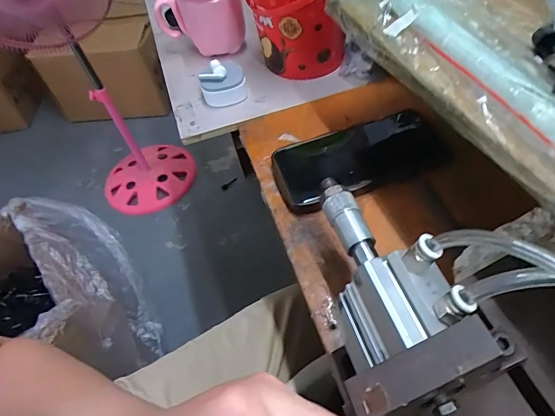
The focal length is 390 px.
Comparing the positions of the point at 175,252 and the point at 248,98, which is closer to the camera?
the point at 248,98

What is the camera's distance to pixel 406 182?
1.173ft

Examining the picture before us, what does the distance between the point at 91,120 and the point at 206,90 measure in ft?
4.584

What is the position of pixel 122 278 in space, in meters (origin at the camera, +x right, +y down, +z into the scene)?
(-0.320, 0.145, 0.876)

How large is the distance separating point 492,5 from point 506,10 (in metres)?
0.011

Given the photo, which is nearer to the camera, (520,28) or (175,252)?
(520,28)

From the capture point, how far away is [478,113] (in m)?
0.216

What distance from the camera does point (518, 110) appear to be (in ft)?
0.659

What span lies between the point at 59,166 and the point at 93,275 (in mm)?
1097

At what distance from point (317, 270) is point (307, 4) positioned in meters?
0.273

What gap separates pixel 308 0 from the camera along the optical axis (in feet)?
1.286

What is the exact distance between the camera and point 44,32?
0.905 metres

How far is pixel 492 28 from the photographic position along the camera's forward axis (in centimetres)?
25.7

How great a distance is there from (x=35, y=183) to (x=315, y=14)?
1.476m

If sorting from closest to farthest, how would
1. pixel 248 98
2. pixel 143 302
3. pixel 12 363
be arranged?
1. pixel 12 363
2. pixel 248 98
3. pixel 143 302

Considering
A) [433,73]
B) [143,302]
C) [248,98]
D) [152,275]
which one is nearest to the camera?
[433,73]

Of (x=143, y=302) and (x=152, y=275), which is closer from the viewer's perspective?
(x=143, y=302)

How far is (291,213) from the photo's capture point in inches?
14.32

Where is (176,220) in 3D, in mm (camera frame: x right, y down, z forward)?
(-314, 34, 1298)

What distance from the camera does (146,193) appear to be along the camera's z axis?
1.367 m

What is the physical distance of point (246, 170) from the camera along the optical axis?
4.245 feet

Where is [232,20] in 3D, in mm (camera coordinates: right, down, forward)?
(-58, -250, 512)

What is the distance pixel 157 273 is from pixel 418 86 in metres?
1.083
